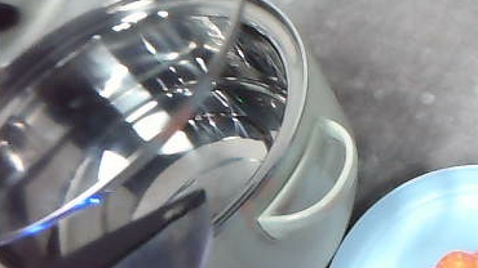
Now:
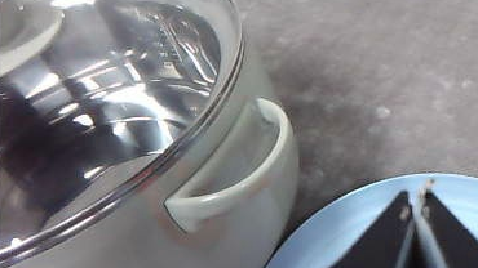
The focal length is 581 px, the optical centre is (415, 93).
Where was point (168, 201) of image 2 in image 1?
[261, 218]
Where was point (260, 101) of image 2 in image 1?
[327, 121]
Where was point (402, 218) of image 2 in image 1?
on the gripper
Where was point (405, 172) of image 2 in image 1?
[451, 159]
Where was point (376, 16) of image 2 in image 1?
out of view
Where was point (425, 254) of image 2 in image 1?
on the gripper
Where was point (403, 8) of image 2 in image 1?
out of view
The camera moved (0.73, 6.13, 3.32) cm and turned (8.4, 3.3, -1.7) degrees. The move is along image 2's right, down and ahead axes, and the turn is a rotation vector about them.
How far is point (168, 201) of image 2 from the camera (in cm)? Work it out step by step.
In image 1: (261, 218)
Lens distortion: small
Without the rotation = (261, 218) rotated by (-8.4, -3.3, 1.7) degrees = (212, 308)
Disparity in y = 308 - 201 = 107 px
Pixels from centre = 308 - 93 = 215 px
Depth = (focal length * move down - pixels from centre * move ahead) / disparity = (581 * 6.13 - 215 * 3.32) / 107 = (3561.53 - 713.8) / 107 = 2847.73 / 107 = 26.6 cm
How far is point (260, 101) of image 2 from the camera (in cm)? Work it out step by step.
In image 1: (327, 121)
Lens distortion: small
Without the rotation = (327, 121) rotated by (-8.4, -3.3, 1.7) degrees = (288, 205)
Disparity in y = 205 - 101 = 104 px
Pixels from centre = 205 - 93 = 112 px
Depth = (focal length * move down - pixels from centre * move ahead) / disparity = (581 * 6.13 - 112 * 3.32) / 104 = (3561.53 - 371.84) / 104 = 3189.69 / 104 = 30.7 cm
